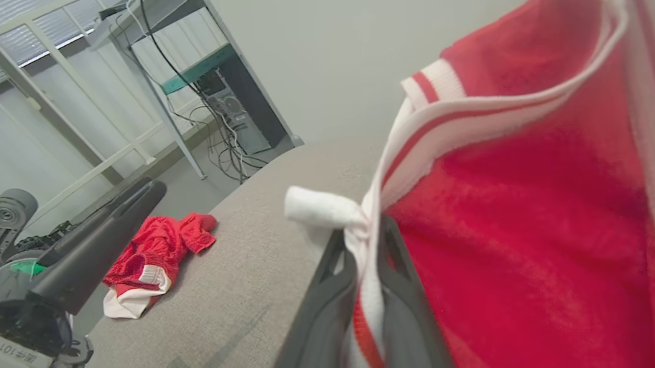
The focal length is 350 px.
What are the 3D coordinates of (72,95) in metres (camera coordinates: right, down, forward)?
(-1.674, -0.581, 2.488)

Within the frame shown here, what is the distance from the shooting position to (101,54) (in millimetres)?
2505

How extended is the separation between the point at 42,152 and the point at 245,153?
5.057 feet

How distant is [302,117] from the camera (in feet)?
3.376

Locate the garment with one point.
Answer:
(534,255)

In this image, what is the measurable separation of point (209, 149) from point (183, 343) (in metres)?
2.295

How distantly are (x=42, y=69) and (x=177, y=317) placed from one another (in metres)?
2.736

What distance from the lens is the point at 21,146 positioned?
240.7cm

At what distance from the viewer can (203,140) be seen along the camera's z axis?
9.124 feet

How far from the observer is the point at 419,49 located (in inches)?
26.45

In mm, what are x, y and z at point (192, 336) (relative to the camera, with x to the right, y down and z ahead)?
(-128, 146, 346)

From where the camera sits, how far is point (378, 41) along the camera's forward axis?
0.716 metres

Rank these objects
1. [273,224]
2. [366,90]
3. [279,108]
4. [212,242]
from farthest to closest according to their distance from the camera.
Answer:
[279,108] > [366,90] > [212,242] > [273,224]

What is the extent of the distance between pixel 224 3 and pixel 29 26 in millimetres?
2237

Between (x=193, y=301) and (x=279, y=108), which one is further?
(x=279, y=108)

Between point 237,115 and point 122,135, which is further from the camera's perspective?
point 122,135

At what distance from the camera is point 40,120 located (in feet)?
8.030

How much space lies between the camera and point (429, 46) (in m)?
0.654
